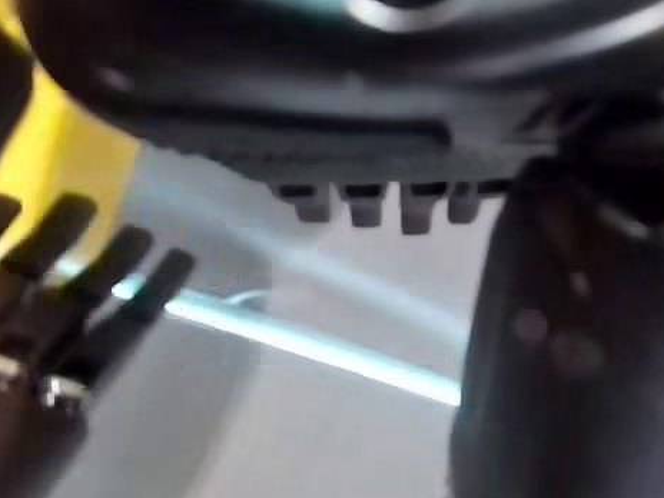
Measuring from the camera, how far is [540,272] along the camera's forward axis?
0.157 feet

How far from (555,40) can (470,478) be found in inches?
2.39

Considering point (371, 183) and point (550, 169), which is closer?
point (550, 169)

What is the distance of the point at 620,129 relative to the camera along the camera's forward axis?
48 millimetres

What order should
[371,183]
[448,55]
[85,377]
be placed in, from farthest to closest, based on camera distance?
[85,377], [371,183], [448,55]

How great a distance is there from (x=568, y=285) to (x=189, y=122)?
0.050 m

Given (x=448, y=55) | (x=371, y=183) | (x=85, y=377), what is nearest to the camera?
(x=448, y=55)

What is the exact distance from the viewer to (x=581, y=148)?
5.1 cm

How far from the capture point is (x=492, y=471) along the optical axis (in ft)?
0.187

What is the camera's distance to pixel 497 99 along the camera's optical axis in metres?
0.047

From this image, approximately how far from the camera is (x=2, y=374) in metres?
0.136

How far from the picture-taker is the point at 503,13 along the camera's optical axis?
42mm

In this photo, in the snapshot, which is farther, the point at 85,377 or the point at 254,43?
the point at 85,377

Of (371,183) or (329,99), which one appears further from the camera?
(371,183)

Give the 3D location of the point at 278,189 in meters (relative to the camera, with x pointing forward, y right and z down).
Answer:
(0.096, -0.011, -0.013)

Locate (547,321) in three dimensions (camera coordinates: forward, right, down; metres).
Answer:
(0.047, 0.025, 0.008)

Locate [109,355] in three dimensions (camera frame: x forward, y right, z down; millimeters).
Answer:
(159, -78, 38)

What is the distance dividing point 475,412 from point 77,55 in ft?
0.221

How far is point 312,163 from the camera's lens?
7.1cm

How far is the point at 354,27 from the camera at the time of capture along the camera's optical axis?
0.045 meters

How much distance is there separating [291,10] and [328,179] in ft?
0.126

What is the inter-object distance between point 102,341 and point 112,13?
5.53 inches
